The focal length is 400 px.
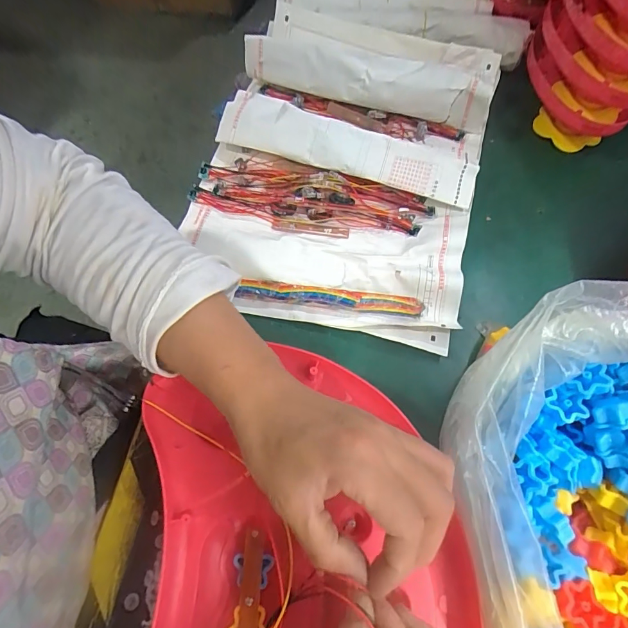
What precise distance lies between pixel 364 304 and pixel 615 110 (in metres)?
0.348

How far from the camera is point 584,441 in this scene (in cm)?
26.7

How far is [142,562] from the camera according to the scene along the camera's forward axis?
288 millimetres

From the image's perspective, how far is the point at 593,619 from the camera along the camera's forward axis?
0.227 m

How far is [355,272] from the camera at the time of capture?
0.389m

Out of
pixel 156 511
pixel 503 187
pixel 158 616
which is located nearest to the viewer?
pixel 158 616

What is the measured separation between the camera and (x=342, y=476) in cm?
19.0

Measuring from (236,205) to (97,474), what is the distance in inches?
10.98

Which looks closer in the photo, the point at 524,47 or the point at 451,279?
the point at 451,279

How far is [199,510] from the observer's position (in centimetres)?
27.4

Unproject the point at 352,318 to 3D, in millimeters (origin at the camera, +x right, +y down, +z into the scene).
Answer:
(36, 5, 371)

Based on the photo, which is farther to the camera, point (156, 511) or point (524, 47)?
point (524, 47)

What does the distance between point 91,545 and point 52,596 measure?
1.93 inches

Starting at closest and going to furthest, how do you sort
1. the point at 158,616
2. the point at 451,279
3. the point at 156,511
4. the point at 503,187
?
the point at 158,616
the point at 156,511
the point at 451,279
the point at 503,187

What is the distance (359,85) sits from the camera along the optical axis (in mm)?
482

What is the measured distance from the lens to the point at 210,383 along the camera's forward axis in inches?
9.52

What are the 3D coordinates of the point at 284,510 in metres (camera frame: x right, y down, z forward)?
(-0.016, 0.102, 0.207)

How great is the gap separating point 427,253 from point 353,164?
0.128m

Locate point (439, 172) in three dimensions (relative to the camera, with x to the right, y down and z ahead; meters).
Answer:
(0.132, -0.149, 0.415)

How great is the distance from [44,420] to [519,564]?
28.4cm

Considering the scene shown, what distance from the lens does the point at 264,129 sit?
0.450 m

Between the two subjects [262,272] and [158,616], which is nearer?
[158,616]

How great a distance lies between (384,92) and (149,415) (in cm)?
42.9
